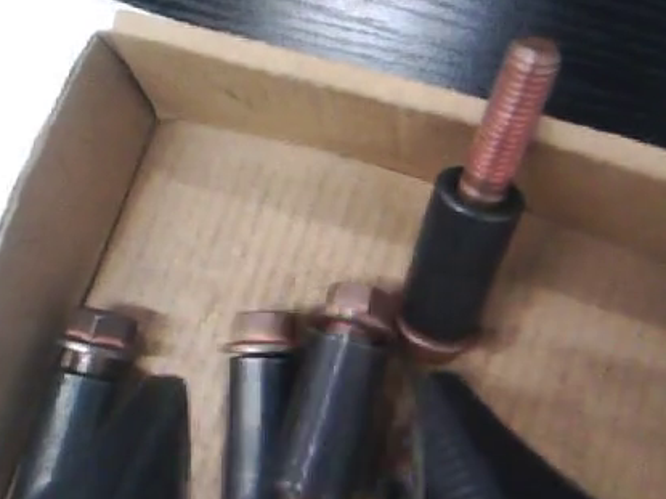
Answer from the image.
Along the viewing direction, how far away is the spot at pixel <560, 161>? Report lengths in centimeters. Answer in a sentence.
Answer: The spot at pixel <560, 161> has a depth from the camera of 16.5 centimetres.
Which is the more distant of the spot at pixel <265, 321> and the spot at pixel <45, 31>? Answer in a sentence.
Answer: Of the spot at pixel <265, 321> and the spot at pixel <45, 31>, the more remote from the camera is the spot at pixel <45, 31>.
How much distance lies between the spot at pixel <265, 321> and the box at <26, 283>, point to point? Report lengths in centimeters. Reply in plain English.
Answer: Straight-line distance, the spot at pixel <265, 321> to the box at <26, 283>: 5.7 centimetres.
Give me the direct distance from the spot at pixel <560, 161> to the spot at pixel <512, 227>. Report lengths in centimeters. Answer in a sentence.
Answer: The actual distance between the spot at pixel <560, 161> and the spot at pixel <512, 227> is close to 1.8 centimetres.
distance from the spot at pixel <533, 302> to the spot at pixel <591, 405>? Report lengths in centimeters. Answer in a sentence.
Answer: Measured in 3D, the distance from the spot at pixel <533, 302> to the spot at pixel <591, 405> is 2.6 centimetres.
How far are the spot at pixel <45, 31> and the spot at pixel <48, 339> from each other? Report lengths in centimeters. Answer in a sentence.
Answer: The spot at pixel <45, 31> and the spot at pixel <48, 339> sit about 8.5 centimetres from each other.
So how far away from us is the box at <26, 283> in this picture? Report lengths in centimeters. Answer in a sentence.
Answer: Looking through the camera, the box at <26, 283> is about 18.2 centimetres away.
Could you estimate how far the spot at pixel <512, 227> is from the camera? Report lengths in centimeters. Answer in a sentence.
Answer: The camera is separated from the spot at pixel <512, 227> by 16.1 centimetres.
